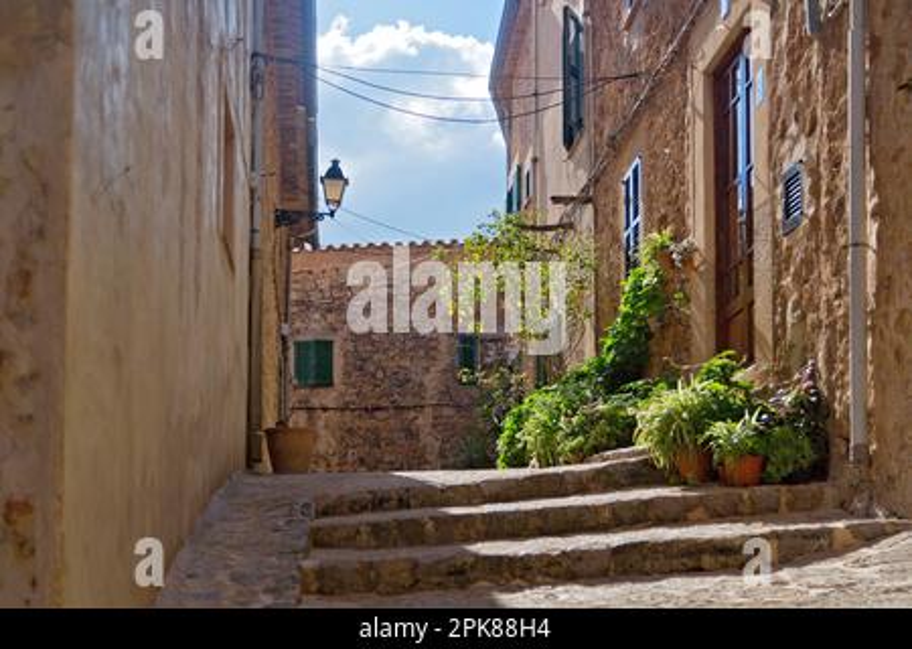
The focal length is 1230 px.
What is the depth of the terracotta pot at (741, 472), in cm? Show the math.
Edge pixels: (718, 469), (763, 469)
True size ≈ 22.7 cm
Size in the image = 763 - 718 = 45 px
Depth = focal length * true size / size in the image = 1230 * 22.7 / 45 = 620.5 cm
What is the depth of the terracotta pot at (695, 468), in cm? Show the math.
Edge pixels: (674, 466), (711, 466)
True size ≈ 19.5 cm
Size in the image = 711 - 674 = 37 px
Depth = focal length * true size / size in the image = 1230 * 19.5 / 37 = 648.2 cm
